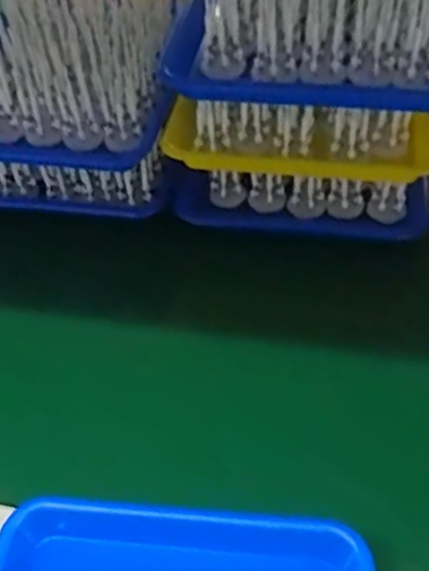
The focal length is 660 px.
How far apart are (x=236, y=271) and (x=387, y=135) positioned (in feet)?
0.82

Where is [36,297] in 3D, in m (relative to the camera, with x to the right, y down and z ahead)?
(-0.210, 0.015, 0.785)

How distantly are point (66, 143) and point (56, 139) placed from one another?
1.2 cm

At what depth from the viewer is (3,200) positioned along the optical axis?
2.263ft

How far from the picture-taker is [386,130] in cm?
60.2

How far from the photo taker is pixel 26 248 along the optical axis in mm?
754

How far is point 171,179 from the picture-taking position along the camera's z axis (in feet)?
2.30

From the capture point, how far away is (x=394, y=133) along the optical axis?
0.60 metres

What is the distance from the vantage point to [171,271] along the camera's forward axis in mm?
779

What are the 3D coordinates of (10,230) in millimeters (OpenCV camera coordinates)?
(-227, -61, 741)

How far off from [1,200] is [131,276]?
17.1 centimetres

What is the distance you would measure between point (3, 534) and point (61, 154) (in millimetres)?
357

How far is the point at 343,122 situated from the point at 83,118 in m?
0.24

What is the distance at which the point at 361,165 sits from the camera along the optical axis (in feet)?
1.95

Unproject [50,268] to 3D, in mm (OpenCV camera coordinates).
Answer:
(-190, -19, 769)

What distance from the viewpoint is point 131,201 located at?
678 millimetres

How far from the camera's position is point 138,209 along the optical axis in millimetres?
672
